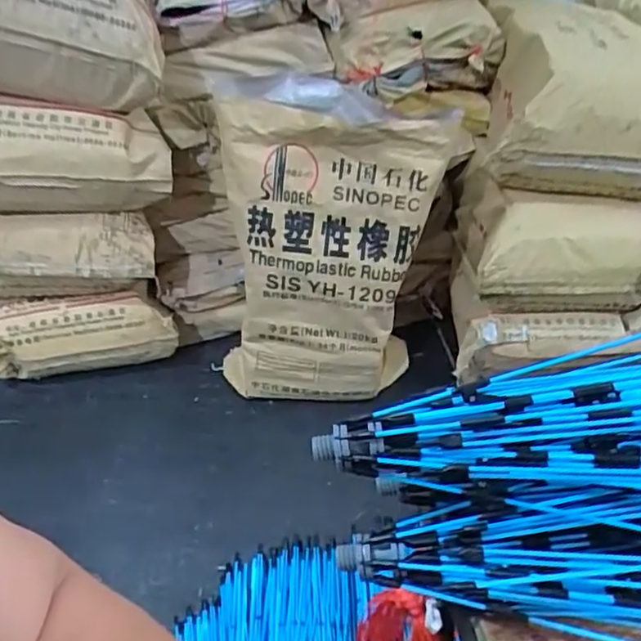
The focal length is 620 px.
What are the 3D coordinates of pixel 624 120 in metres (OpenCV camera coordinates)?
(0.636, -0.418, 1.294)

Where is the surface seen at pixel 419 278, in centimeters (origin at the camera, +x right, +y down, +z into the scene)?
(31.3, -13.4, 196.2)

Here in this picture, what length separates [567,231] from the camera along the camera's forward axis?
4.770 ft

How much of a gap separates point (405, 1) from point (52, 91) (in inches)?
33.66

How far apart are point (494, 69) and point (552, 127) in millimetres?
344

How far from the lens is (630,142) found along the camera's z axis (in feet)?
4.331

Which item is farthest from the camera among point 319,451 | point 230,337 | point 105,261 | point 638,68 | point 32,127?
point 230,337

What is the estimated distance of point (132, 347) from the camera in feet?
5.729

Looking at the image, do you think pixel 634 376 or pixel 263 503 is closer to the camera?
pixel 634 376

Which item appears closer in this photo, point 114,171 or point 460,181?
point 114,171

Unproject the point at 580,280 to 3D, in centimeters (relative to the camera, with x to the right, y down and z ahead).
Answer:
(61.0, -9.3, 145.4)

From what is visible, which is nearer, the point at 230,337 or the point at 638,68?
the point at 638,68

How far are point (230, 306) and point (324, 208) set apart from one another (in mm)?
677

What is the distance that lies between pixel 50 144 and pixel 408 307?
1097 millimetres

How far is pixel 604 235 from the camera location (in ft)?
4.684

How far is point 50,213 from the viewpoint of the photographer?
63.22 inches

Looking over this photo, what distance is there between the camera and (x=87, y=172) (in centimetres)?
149.3

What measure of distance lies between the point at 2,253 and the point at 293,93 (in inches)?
34.18

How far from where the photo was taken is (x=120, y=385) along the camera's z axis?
180.7 cm

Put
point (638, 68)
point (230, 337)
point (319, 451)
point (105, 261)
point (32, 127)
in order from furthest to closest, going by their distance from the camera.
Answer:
point (230, 337) → point (105, 261) → point (32, 127) → point (638, 68) → point (319, 451)

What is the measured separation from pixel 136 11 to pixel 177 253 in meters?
0.665

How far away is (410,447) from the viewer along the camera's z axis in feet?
1.026

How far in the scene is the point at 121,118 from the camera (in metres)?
1.545
